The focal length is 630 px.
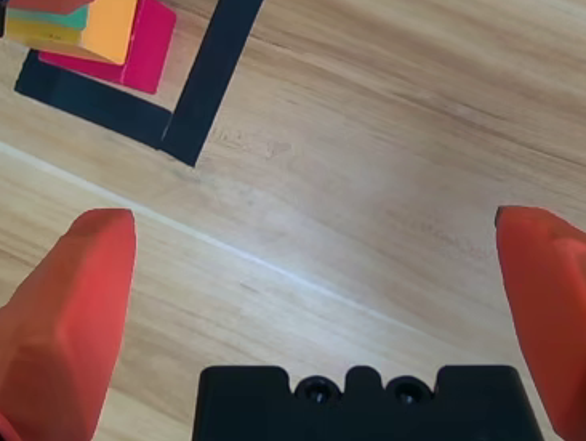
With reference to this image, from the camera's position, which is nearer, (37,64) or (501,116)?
(501,116)

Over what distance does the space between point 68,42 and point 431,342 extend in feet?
0.657

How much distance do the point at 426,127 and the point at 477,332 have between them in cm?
9.6

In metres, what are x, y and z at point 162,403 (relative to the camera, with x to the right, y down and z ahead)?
(-0.065, 0.090, 0.314)

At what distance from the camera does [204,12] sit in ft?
0.965

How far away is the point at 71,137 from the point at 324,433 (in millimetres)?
267

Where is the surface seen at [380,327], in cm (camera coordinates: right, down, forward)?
(4.1, 5.0, 29.5)

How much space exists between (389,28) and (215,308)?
0.509 ft

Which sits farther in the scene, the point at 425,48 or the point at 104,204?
the point at 104,204

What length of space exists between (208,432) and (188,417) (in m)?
0.249

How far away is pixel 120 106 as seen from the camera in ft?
0.998

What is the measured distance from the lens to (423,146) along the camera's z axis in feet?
0.934

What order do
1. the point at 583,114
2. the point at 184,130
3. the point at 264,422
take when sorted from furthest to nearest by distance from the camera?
the point at 184,130 → the point at 583,114 → the point at 264,422

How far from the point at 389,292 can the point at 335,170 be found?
0.062 metres

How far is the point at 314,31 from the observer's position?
287 millimetres

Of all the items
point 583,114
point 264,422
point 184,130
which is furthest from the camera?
point 184,130

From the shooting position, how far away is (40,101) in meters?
0.310

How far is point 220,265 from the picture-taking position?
0.997 feet

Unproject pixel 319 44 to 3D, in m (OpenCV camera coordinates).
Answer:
(0.012, -0.081, 0.287)

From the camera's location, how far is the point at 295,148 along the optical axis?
0.293m

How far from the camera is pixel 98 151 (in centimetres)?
30.8

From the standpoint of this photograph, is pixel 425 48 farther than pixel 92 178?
No

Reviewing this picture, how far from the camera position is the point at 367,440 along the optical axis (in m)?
0.076
